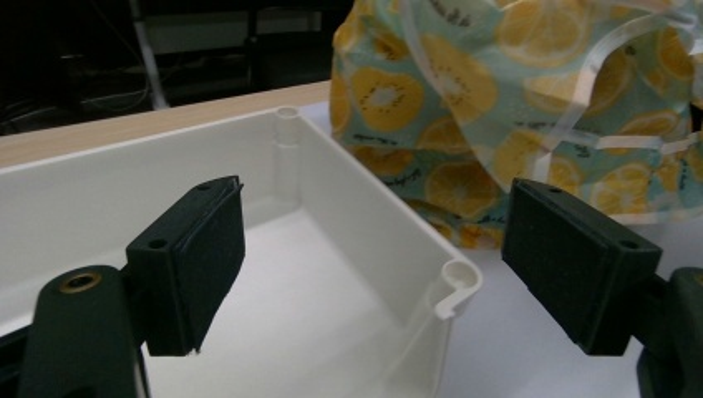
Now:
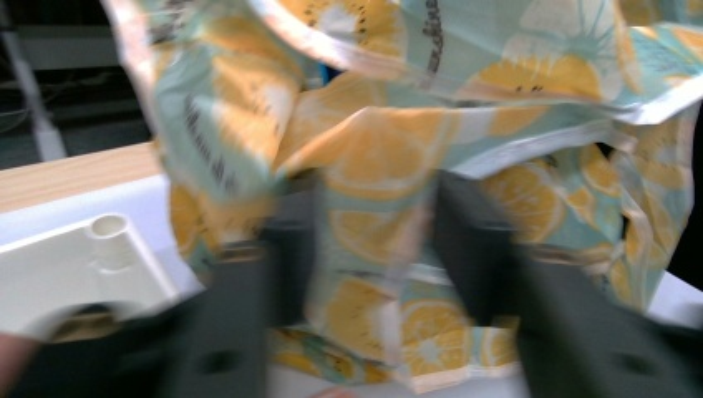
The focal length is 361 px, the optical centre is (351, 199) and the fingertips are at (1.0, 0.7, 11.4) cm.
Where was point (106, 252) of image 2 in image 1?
[284, 131]
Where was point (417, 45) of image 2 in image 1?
out of view
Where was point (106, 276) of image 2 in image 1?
[283, 149]
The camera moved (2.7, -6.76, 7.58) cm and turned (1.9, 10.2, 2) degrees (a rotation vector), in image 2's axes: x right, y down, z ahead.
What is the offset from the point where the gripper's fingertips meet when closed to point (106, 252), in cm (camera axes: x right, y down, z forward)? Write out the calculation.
Match in image 1: (284, 131)
Lens distortion: small
With the camera's turn undone = (284, 131) rotated by (-1.9, -10.2, -2) degrees = (213, 144)
Parallax in y = 144 − 252 = -108 px
Pixels from centre = 144 − 199 = -55 px
Depth = (focal length × move down − pixels from centre × move ahead) / parallax = (361 × (-6.76) − (-55) × 7.58) / (-108) = (-2440.36 − (-416.9)) / (-108) = -2023.46 / (-108) = 18.7 cm
Right of the camera = (x − centre x) × depth / focal length = (106 − 351) × 18.7 / 361 = -12.7 cm
Down from the camera = (y − centre y) × depth / focal length = (252 − 199) × 18.7 / 361 = 2.7 cm
Offset = (right, down, depth) − fingertips = (-12.7, 2.7, 18.7) − (1.0, 0.7, 11.4) = (-13.7, 2.0, 7.3) cm
Between the fingers? no
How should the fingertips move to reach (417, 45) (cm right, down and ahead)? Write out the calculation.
Match in image 1: out of view, so can't triangulate
Estimated depth ≈ 9.9 cm
Right of the camera = (x − centre x) × depth / focal length = (417 − 351) × 9.9 / 361 = 1.8 cm
Down from the camera = (y − centre y) × depth / focal length = (45 − 199) × 9.9 / 361 = -4.2 cm
Offset = (right, down, depth) − fingertips = (1.8, -4.2, 9.9) − (1.0, 0.7, 11.4) = (0.8, -4.9, -1.5) cm
Between the fingers? no
